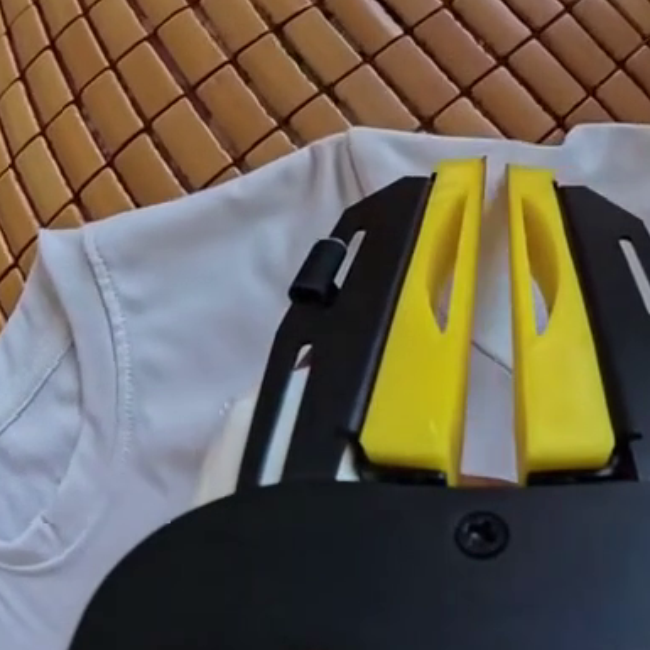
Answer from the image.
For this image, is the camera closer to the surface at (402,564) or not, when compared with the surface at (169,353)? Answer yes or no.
yes

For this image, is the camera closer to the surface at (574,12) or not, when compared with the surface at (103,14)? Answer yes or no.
yes

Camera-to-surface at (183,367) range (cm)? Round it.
23 cm

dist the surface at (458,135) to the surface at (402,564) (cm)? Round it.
20 cm

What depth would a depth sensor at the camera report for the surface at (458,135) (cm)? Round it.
21 cm

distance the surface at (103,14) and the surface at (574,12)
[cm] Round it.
27 cm

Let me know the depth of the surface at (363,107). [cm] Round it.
21 cm

